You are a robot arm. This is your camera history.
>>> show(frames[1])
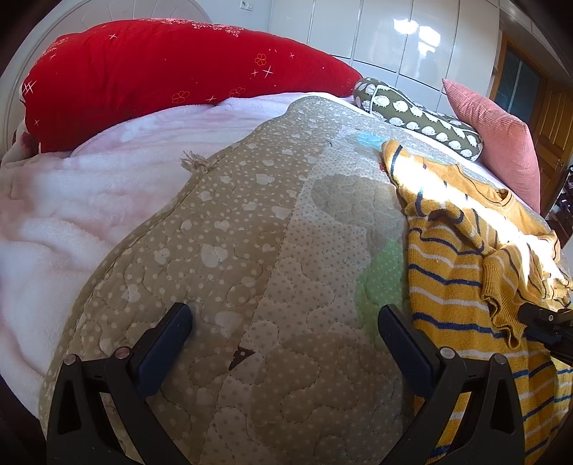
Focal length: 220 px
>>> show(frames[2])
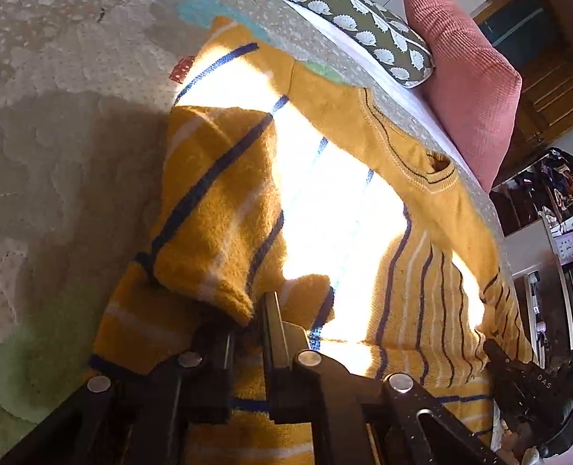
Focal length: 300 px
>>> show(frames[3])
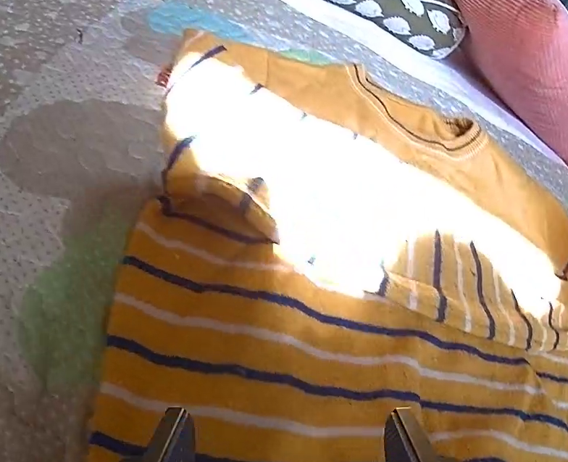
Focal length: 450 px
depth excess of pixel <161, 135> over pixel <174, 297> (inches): 2.7
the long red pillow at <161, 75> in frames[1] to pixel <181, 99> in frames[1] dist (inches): 3.0
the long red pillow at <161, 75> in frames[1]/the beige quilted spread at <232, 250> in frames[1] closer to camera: beige quilted spread
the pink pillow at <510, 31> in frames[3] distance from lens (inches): 19.5
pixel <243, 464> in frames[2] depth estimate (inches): 3.4
